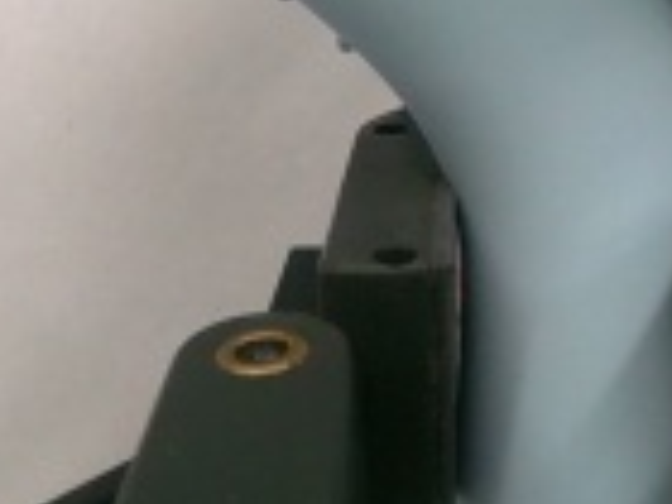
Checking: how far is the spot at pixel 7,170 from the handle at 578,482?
0.135 m
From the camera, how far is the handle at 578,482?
0.088 m
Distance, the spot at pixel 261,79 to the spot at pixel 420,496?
0.132 m
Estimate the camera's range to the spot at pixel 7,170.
0.193 m
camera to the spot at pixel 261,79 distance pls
0.206 m
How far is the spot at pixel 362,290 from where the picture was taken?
0.082 m
